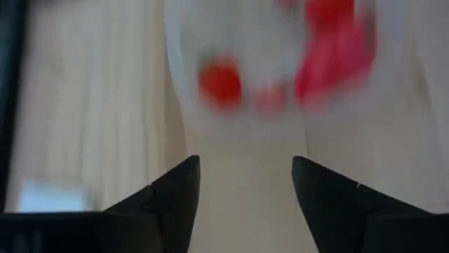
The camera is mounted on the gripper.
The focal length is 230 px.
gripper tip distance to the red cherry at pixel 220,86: 13cm.
